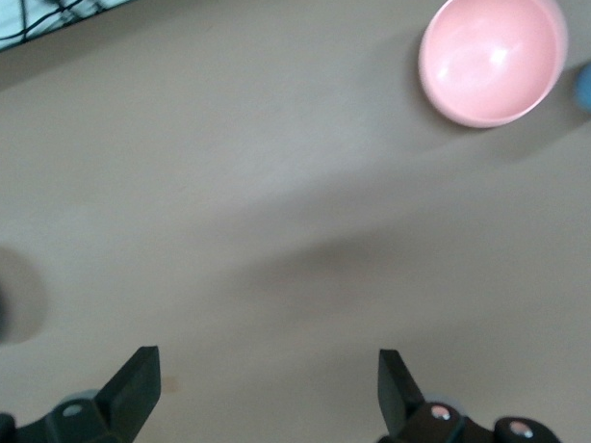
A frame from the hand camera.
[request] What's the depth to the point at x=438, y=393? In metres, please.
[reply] about 0.472 metres
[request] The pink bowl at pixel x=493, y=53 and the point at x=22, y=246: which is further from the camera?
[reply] the point at x=22, y=246
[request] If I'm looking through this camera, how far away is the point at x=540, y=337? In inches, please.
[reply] about 17.9 inches
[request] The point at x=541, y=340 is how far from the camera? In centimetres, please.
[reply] about 45.5 centimetres
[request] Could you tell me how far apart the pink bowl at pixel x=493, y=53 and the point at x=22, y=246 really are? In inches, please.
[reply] about 24.1 inches
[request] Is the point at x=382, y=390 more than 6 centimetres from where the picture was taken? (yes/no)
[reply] yes
